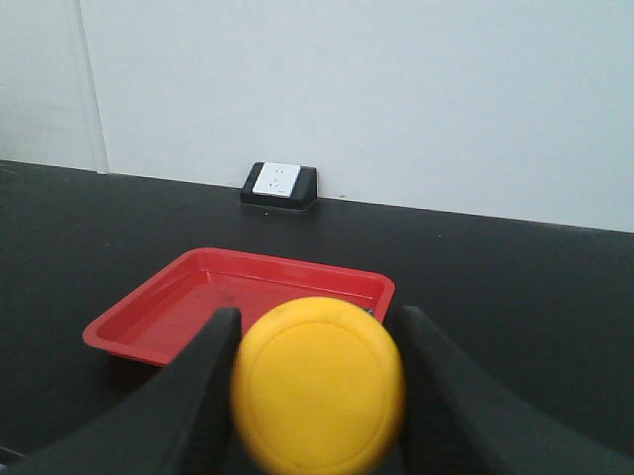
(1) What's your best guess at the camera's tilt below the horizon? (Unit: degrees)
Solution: 25 degrees
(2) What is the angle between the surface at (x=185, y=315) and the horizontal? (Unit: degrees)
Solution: 1 degree
